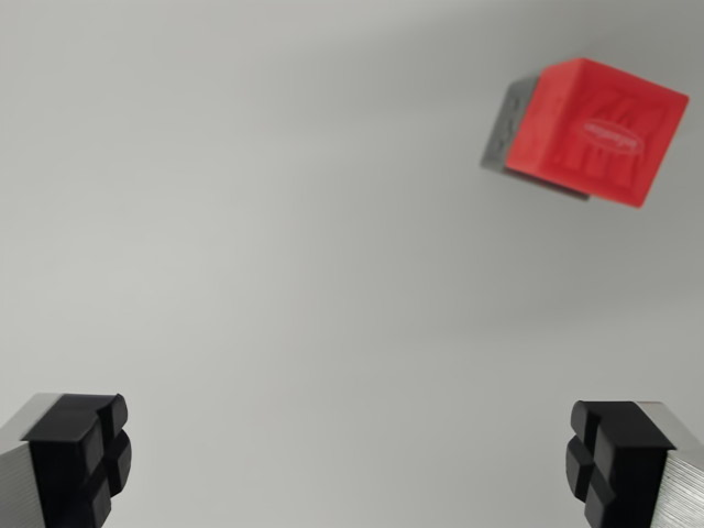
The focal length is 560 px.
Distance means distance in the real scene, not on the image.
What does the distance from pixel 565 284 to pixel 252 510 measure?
11.19 inches

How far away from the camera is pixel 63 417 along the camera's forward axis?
0.10m

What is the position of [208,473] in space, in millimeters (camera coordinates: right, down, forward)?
(-113, 154, 416)

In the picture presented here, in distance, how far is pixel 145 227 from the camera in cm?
37.5

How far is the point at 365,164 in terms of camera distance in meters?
0.36

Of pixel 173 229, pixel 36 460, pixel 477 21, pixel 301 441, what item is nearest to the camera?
pixel 36 460

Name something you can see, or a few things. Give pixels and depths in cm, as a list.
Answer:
- grey cube (512, 127): 32.5 cm
- red cube (600, 130): 25.7 cm

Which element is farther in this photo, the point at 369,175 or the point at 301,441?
the point at 301,441

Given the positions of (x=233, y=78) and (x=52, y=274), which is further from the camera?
(x=52, y=274)

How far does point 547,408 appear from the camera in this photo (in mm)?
403

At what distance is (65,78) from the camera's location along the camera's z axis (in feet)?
1.16

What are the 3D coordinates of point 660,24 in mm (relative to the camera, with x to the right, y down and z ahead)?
(184, -148, 345)

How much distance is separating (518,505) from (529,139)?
0.28m

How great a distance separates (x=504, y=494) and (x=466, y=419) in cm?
6.8

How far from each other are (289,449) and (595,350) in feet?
0.76

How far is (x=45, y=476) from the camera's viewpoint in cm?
9.4

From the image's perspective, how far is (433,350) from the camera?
15.50 inches

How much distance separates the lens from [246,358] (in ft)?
1.30
